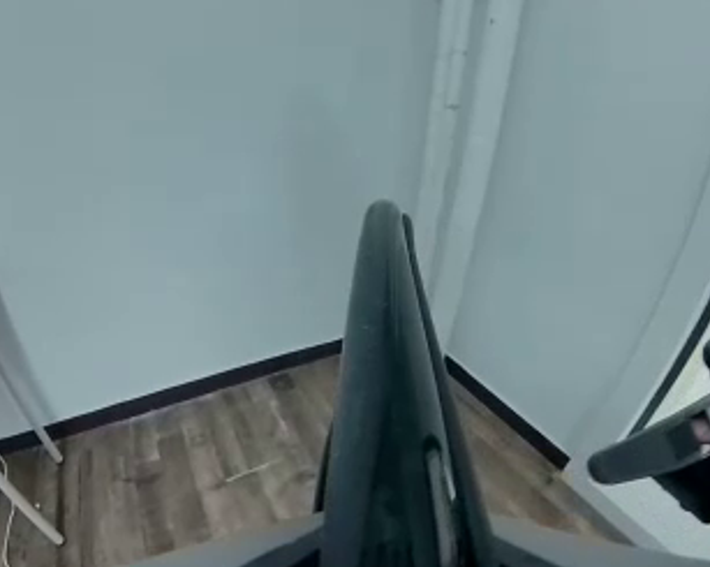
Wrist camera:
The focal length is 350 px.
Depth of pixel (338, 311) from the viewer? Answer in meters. The depth is 1.586 meters.
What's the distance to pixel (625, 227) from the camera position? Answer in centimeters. Estimated at 81.5 centimeters.
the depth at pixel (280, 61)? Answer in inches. Its depth is about 42.0 inches.
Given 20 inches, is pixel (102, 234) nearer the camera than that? no
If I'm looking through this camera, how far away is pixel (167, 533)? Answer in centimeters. Its depth is about 84.7 centimeters.
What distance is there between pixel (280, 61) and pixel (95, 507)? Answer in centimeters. About 158.0 centimeters apart.
